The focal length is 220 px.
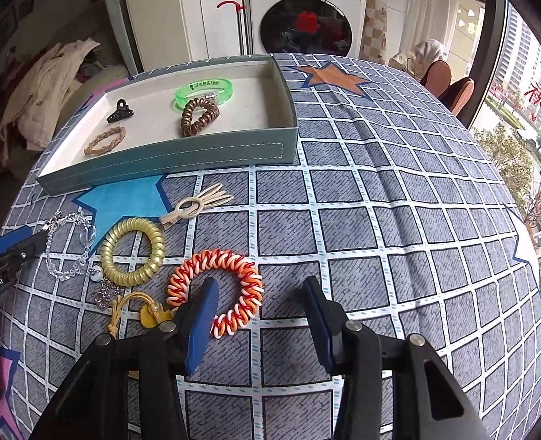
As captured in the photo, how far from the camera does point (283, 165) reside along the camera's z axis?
18.6 cm

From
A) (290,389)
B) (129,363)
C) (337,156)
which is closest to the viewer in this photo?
(129,363)

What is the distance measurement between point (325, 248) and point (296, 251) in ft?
0.06

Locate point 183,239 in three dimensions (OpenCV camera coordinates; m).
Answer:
(-0.060, 0.013, 0.146)

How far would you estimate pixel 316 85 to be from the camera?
11.02 inches

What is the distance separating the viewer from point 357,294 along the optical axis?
0.12 m

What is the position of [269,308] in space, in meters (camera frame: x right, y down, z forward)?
(0.000, 0.051, 0.122)

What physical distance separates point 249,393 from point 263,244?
0.09m

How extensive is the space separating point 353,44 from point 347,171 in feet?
4.15

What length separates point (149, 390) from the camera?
0.04m

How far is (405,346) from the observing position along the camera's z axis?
63 mm

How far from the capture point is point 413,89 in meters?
0.33

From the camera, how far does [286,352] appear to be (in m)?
0.11

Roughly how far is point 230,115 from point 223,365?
0.764 feet

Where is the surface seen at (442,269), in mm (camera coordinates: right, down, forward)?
(132, 36, 132)

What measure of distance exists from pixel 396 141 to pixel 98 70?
4.275 feet

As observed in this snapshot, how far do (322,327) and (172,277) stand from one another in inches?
3.69

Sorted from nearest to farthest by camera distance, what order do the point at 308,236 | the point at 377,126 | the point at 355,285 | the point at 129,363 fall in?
the point at 129,363 < the point at 355,285 < the point at 308,236 < the point at 377,126

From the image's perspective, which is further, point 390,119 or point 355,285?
point 390,119

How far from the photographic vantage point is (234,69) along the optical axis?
0.922 feet

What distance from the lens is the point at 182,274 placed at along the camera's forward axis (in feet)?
0.41

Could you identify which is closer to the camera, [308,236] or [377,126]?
[308,236]

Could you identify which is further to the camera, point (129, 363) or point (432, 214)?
point (432, 214)
